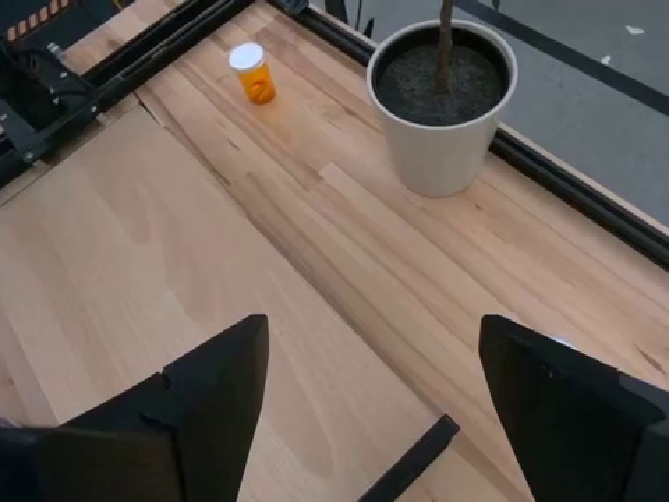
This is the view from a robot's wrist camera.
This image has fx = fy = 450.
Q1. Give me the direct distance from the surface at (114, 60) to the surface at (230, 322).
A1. 56.5 cm.

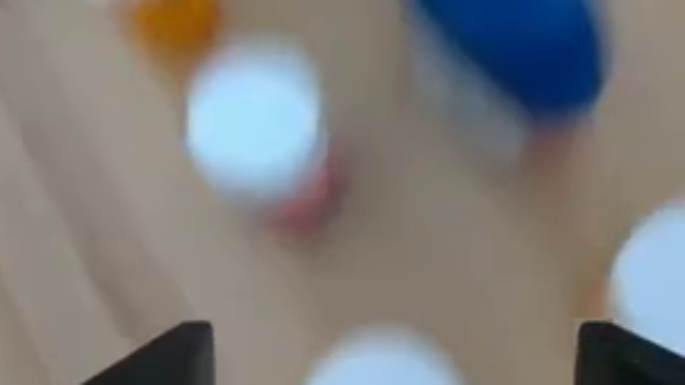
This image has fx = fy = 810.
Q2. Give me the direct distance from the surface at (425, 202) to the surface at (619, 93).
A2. 20.8 cm.

